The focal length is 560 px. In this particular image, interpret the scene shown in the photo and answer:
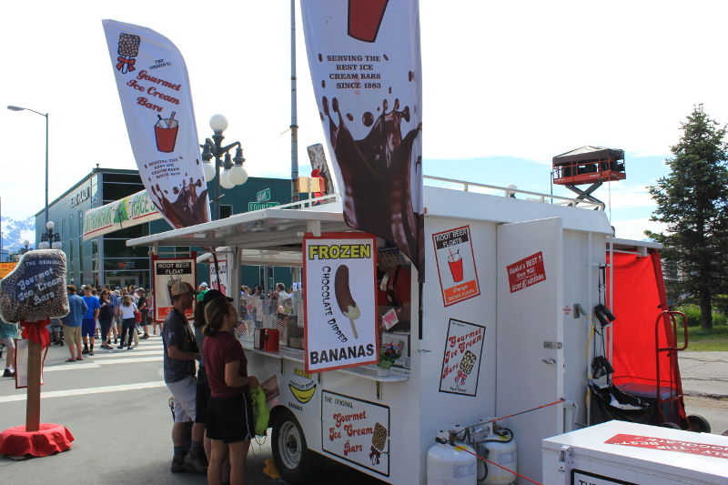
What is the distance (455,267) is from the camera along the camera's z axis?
4367 mm

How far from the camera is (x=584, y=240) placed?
5.27 meters

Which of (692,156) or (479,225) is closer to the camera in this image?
(479,225)

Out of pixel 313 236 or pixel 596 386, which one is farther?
pixel 596 386

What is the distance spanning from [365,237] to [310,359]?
988 millimetres

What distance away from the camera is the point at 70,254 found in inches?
1679

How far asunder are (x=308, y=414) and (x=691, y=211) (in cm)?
1928

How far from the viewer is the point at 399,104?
13.4ft

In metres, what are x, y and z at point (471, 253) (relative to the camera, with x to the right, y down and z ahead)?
(0.87, 0.09, 4.51)

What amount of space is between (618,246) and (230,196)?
29202 millimetres

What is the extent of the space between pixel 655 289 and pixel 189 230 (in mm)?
4965

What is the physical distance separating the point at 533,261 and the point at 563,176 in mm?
8311

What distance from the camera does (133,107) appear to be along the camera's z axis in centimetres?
761

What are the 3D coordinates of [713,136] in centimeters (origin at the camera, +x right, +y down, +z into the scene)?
(1242, -375, 1981)

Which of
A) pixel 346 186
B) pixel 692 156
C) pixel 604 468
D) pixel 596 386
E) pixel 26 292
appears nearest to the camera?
pixel 604 468

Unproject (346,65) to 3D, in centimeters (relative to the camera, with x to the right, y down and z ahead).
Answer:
(-13, -128, 404)

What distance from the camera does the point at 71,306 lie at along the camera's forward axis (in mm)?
12539

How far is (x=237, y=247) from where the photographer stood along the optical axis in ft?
21.6

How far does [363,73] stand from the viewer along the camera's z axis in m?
4.05

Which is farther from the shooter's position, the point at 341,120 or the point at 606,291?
the point at 606,291

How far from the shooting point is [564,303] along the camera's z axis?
500 centimetres

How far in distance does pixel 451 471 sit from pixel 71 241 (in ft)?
147

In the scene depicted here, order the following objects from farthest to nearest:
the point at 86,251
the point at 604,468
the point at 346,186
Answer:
the point at 86,251, the point at 346,186, the point at 604,468
